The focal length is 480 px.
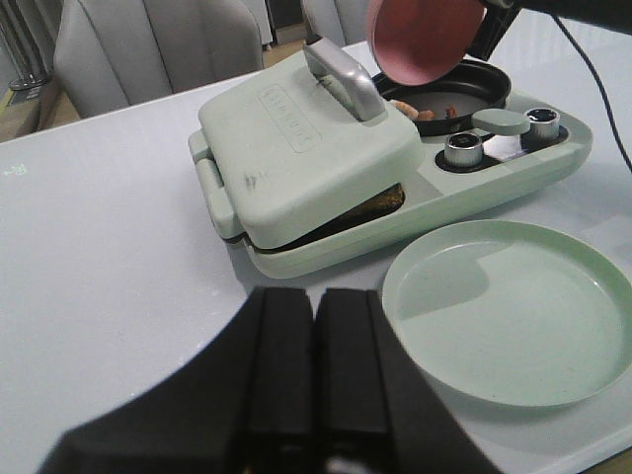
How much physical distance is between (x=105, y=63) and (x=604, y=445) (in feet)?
4.100

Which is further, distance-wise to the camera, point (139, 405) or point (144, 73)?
point (144, 73)

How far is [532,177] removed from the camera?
446mm

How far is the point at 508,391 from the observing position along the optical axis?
33.1cm

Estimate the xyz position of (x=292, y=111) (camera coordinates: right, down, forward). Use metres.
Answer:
(-0.023, -0.101, 0.469)

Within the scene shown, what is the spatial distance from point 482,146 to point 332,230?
0.538ft

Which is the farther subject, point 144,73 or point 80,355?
point 144,73

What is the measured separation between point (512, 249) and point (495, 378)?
0.135 metres

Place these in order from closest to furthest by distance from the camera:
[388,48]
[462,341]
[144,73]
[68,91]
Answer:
[462,341], [388,48], [68,91], [144,73]

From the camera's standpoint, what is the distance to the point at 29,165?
737 mm

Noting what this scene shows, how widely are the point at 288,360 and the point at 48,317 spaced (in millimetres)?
461

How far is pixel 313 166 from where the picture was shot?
398 millimetres

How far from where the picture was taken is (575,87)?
666 mm

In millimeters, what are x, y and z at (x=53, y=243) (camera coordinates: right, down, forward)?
(-304, 32, 564)

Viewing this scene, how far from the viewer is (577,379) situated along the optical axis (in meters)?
0.329

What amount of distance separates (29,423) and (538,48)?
2.717 feet

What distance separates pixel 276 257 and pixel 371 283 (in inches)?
3.68

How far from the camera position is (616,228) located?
44.3 centimetres

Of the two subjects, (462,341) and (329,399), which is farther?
(462,341)

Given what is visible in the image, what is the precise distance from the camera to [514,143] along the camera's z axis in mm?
467

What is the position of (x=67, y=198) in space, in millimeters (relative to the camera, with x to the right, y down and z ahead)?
(-326, -21, 639)

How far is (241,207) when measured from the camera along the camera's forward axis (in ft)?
1.300

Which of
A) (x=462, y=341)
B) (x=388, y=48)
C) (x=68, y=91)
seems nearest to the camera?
(x=462, y=341)
